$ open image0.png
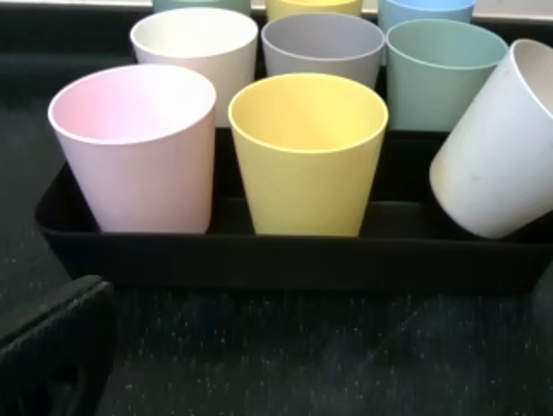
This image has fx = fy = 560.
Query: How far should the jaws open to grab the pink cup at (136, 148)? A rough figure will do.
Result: 67 mm
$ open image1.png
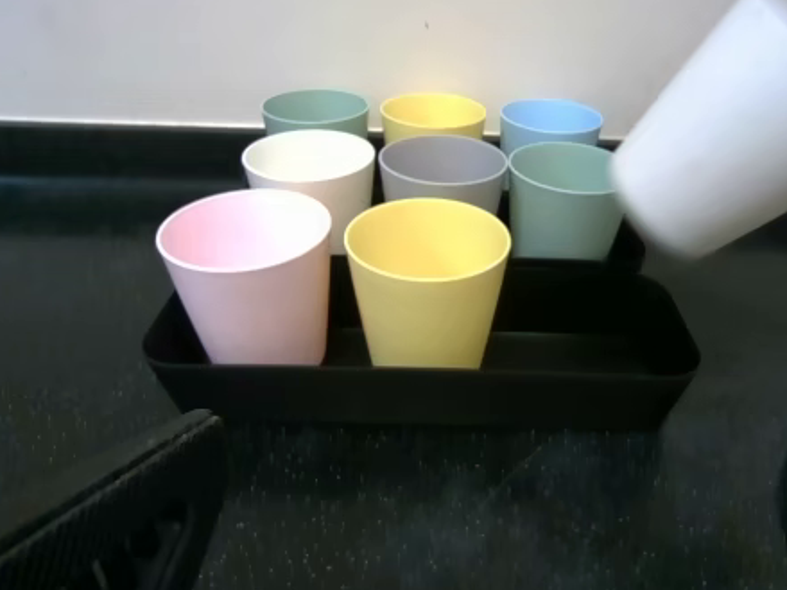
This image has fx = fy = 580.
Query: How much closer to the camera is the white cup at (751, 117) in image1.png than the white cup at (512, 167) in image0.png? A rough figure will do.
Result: 68 mm
